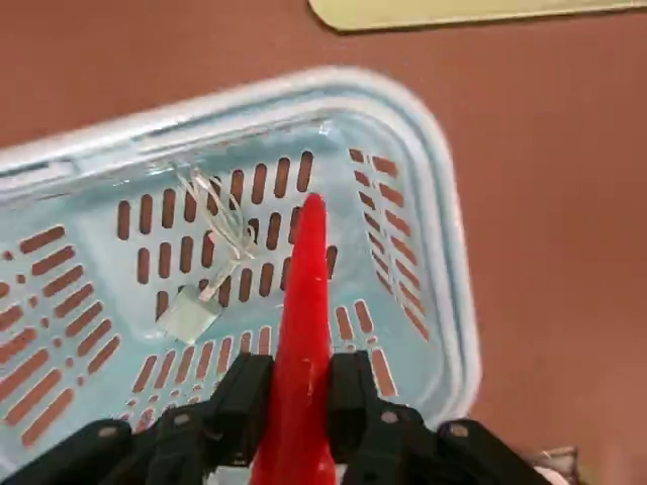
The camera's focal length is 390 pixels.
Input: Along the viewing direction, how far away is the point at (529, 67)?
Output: 34.6 centimeters
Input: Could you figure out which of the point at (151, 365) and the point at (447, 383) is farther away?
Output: the point at (151, 365)
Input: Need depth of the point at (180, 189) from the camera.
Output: 35.9 centimeters
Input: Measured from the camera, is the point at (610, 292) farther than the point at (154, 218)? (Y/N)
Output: Y
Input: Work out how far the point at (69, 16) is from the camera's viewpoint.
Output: 30.8 centimeters
